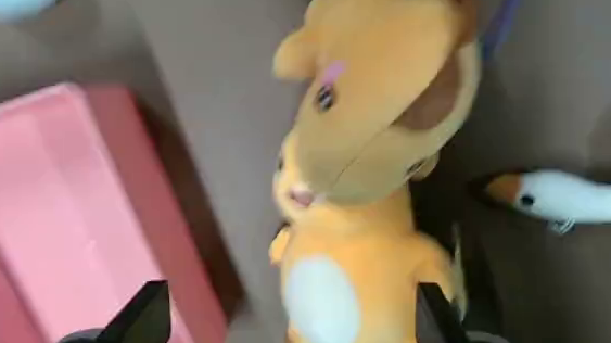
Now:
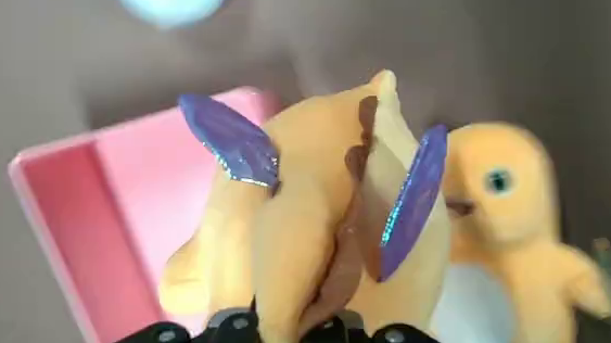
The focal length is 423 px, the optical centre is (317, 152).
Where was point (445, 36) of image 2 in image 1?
[300, 22]
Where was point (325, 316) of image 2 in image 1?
on the gripper
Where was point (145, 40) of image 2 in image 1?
out of view
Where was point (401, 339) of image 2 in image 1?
on the gripper
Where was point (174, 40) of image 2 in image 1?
[17, 34]
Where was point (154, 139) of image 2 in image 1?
[8, 141]
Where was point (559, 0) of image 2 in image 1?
out of view
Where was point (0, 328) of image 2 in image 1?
out of view
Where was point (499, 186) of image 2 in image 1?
hidden
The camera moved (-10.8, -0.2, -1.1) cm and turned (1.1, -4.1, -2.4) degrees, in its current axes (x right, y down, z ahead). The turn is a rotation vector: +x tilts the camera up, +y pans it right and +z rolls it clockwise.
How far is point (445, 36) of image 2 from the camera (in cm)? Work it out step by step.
Match in image 1: (300, 22)
Lens distortion: small
Corrected for the turn = (300, 22) rotated by (-1.1, 4.1, 2.4) degrees = (336, 31)
Shift in x = 336 - 445 = -109 px
Pixels from centre = 336 - 317 = 19 px
Depth = (focal length * move right - pixels from centre * move ahead) / shift = (423 * (-10.8) - 19 * (-1.1)) / (-109) = (-4568.4 - (-20.9)) / (-109) = -4547.5 / (-109) = 41.7 cm
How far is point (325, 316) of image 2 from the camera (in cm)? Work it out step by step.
Match in image 1: it moves with the camera, so can't triangulate
Depth by eye ≈ 11.2 cm
